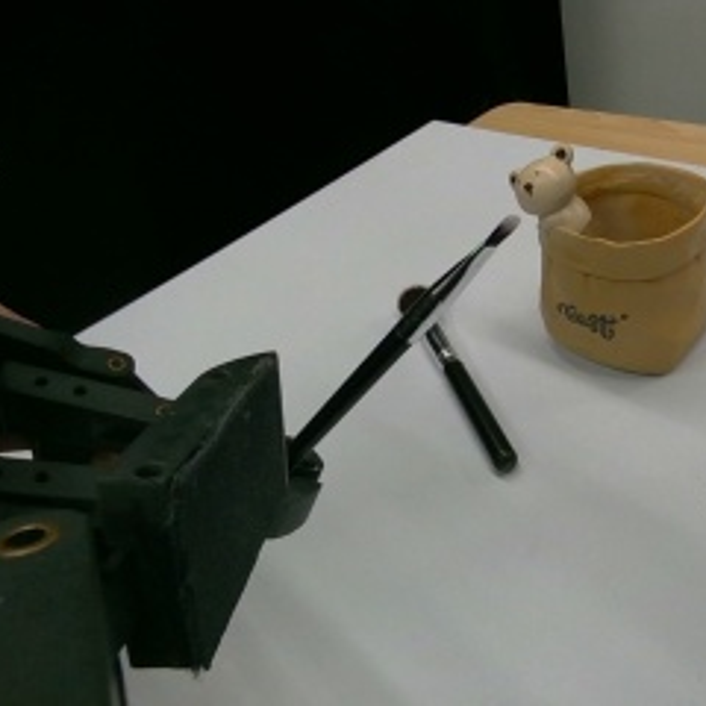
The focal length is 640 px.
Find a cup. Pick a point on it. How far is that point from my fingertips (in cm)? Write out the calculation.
Where the fingertips would meet: at (496, 389), depth ≈ 11.2 cm
Cup: at (625, 266), depth ≈ 26.7 cm
Ahead = object depth - fingertip depth = 26.7 - 11.2 = 15.5 cm
Right of the fingertips ≈ 6.6 cm
Down from the fingertips ≈ -4.2 cm
Total distance = √(ahead² + right² + down²) = √(15.5² + 6.6² + (-4.2)²) = 17.4 cm
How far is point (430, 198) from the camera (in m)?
0.508
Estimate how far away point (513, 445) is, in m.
0.297
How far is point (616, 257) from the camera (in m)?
0.266
